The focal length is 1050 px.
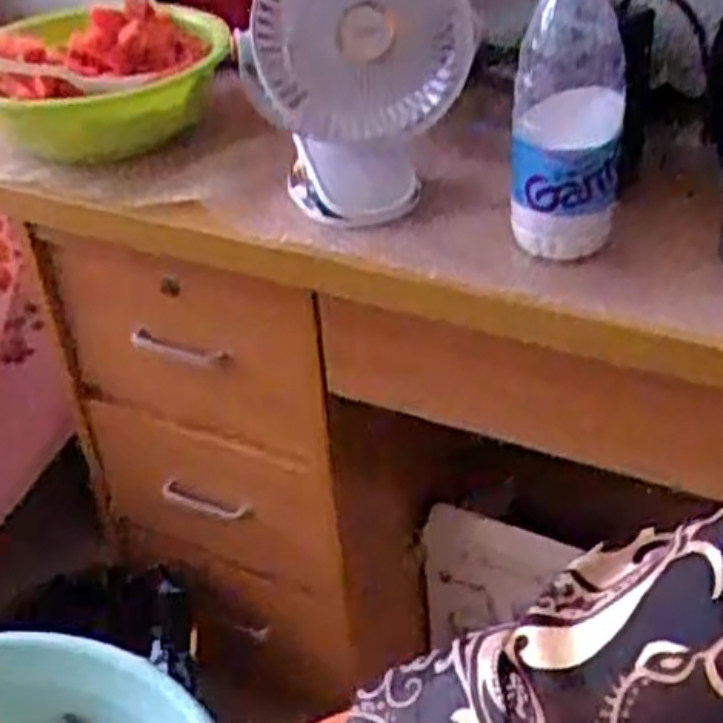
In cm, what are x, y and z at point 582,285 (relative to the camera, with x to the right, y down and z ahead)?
(15.3, -5.3, 72.2)

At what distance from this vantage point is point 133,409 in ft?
3.567

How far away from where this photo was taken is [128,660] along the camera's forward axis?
700 millimetres

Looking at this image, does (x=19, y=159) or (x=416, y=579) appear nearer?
(x=19, y=159)

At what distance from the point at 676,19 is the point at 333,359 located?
0.378 metres

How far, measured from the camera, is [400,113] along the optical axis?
2.648 feet

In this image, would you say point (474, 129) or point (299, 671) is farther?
point (299, 671)

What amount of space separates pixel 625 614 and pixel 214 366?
2.457 feet

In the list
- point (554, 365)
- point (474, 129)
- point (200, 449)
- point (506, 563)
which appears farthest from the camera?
point (506, 563)

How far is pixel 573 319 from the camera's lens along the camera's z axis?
68.0 centimetres

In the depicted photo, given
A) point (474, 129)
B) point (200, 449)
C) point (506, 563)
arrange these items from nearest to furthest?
point (474, 129) < point (200, 449) < point (506, 563)

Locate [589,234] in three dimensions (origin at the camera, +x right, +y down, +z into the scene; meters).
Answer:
(0.162, -0.090, 0.739)

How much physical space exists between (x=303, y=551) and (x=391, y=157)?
1.676 ft

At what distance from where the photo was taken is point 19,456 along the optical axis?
1299mm

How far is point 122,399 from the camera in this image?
42.62 inches

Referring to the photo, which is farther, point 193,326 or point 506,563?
point 506,563

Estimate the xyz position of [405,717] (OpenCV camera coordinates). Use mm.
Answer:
(15, 120, 349)

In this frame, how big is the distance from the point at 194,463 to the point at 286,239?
369 mm

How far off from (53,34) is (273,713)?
0.803 metres

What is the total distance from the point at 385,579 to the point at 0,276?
57.6cm

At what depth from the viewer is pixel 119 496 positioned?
1149mm

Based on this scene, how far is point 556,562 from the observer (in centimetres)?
121.0

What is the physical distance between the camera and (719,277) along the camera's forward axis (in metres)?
0.737
